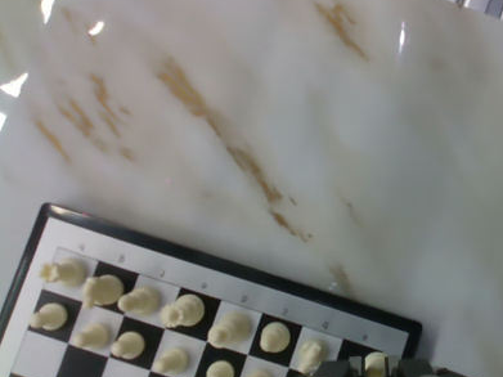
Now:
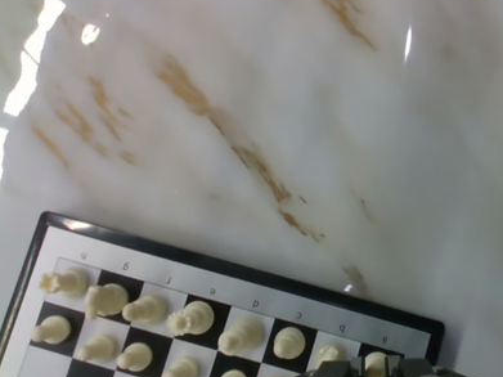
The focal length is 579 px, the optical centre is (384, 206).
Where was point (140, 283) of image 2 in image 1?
[135, 275]
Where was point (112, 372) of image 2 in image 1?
[105, 358]
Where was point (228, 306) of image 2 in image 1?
[218, 300]
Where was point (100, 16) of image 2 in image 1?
[103, 14]
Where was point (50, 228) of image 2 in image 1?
[50, 219]
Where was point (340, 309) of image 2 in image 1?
[324, 306]
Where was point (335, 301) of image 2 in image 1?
[319, 299]
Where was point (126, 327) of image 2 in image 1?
[120, 316]
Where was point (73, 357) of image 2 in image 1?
[69, 343]
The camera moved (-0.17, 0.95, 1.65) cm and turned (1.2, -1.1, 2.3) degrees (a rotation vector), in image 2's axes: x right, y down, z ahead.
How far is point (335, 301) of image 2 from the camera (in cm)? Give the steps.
Same point in image 1: (319, 299)
Lens distortion: small
With the camera's turn undone = (319, 299) rotated by (-1.2, 1.1, -2.3) degrees = (334, 314)
Parallax in y = 314 − 301 = 13 px
Pixels from centre = 314 − 206 = 108 px
Depth = (focal length × move down − pixels from centre × move ahead) ÷ parallax = (579 × 0.95 − 108 × 1.65) ÷ 13 = (550.05 − 178.2) ÷ 13 = 371.85 ÷ 13 = 28.6 cm
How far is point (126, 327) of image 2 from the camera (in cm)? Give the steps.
Same point in image 1: (120, 316)
Lens distortion: small
With the camera's turn undone = (120, 316) rotated by (-1.2, 1.1, -2.3) degrees = (137, 338)
Parallax in x = 137 − 126 = 11 px
Pixels from centre = 137 − 384 = -247 px
Depth = (focal length × move right − pixels from centre × move ahead) ÷ parallax = (579 × (-0.17) − (-247) × 1.65) ÷ 11 = (-98.43 − (-407.55)) ÷ 11 = 309.12 ÷ 11 = 28.1 cm
